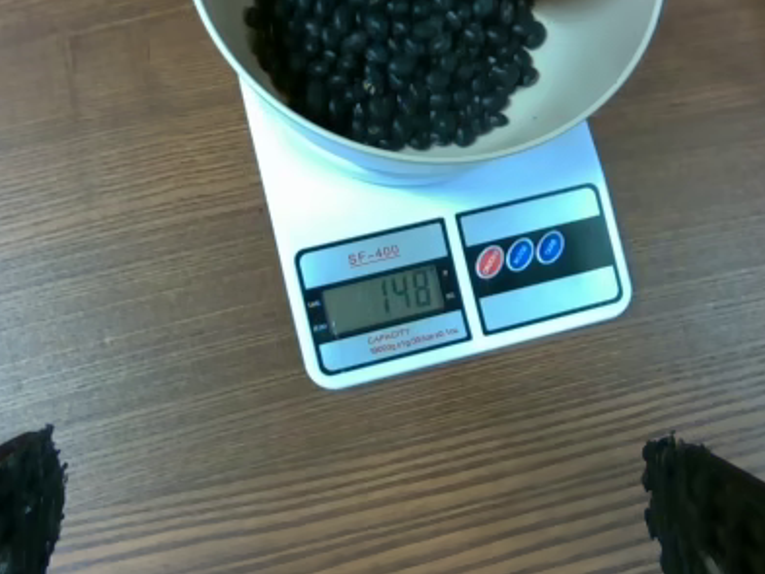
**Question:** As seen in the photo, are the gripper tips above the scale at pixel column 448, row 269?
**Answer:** no

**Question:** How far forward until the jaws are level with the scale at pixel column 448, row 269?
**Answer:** about 17.7 cm

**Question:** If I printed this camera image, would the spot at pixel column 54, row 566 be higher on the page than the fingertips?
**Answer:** no

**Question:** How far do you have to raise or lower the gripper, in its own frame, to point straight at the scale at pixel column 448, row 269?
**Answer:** down 5.9 cm

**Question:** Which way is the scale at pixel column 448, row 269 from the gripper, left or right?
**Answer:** right

